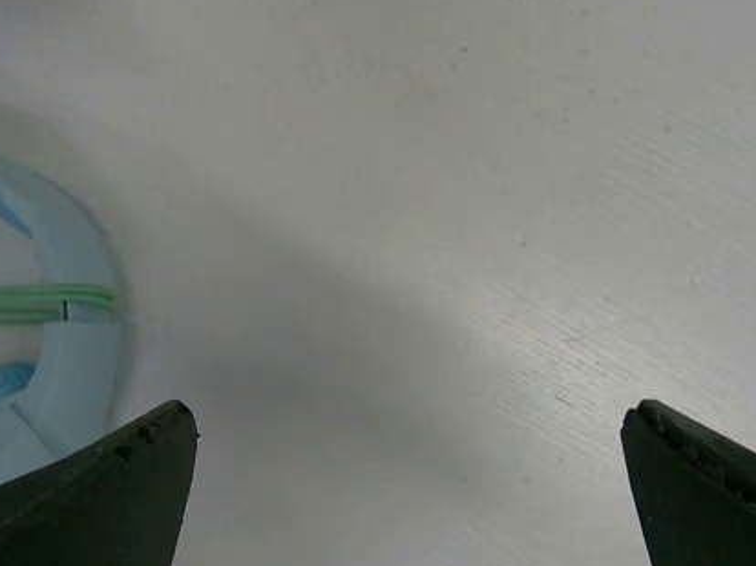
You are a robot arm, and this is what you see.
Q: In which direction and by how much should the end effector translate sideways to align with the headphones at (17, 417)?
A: left by 17.3 cm
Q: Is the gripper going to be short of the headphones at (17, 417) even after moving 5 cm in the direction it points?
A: yes
